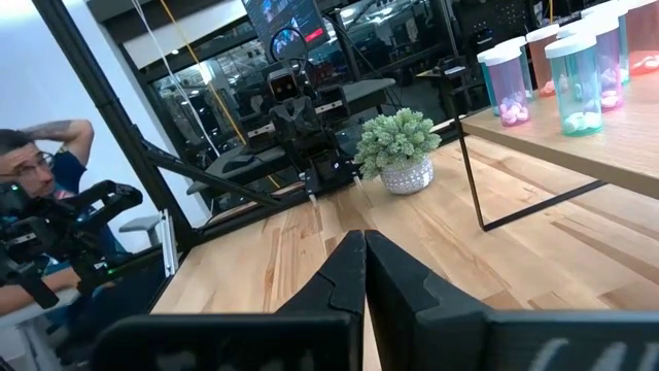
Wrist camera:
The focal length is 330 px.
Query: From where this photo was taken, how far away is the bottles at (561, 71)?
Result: 220 millimetres
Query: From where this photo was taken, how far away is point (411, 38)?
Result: 3626 millimetres
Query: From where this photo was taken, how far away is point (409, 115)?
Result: 566 millimetres
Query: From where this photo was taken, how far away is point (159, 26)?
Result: 3175 millimetres
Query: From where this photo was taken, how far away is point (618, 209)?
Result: 360 millimetres
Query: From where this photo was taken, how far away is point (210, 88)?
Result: 3420 millimetres
